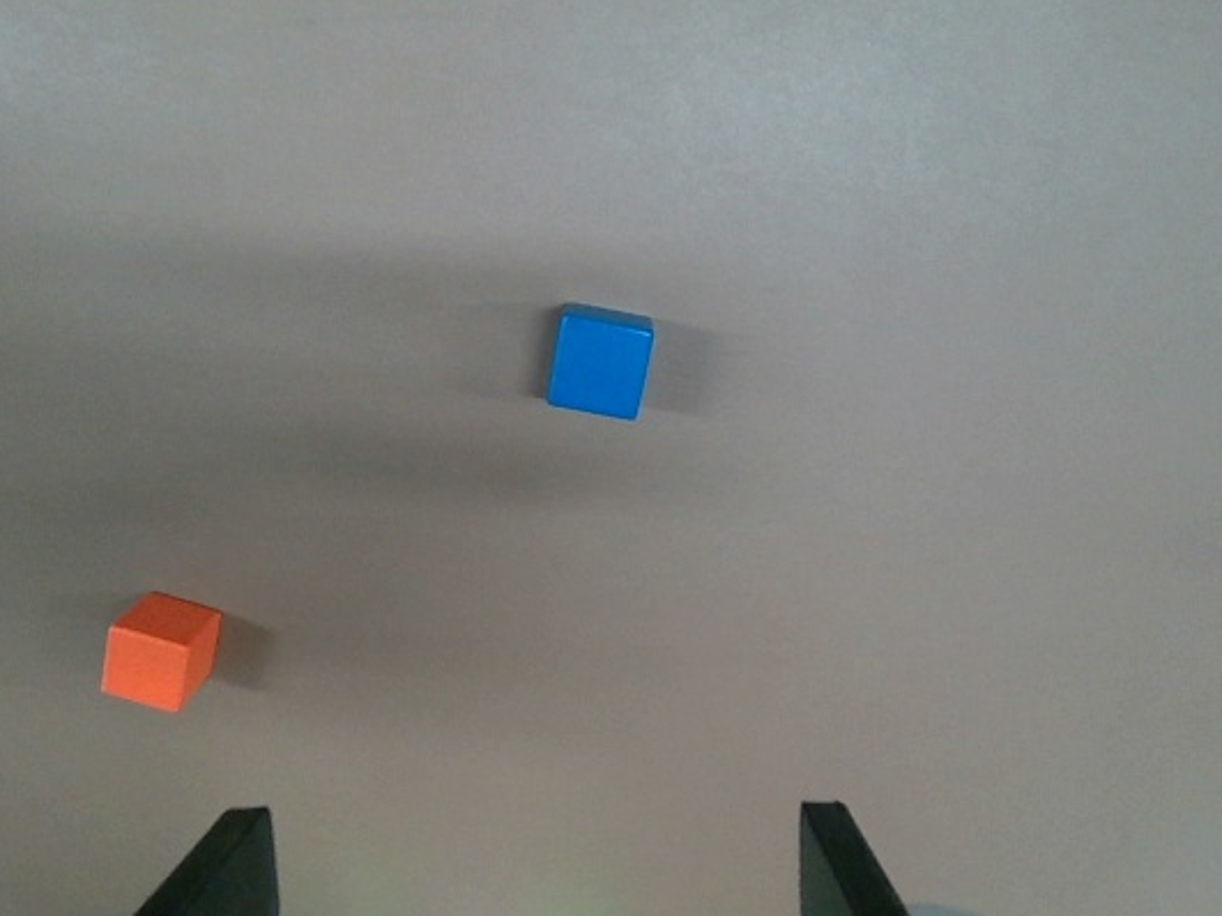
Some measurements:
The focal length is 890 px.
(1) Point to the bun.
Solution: Not in frame.
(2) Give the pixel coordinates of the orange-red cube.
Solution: (162, 650)
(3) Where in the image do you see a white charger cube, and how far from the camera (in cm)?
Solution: No white charger cube visible.
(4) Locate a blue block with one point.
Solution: (601, 362)
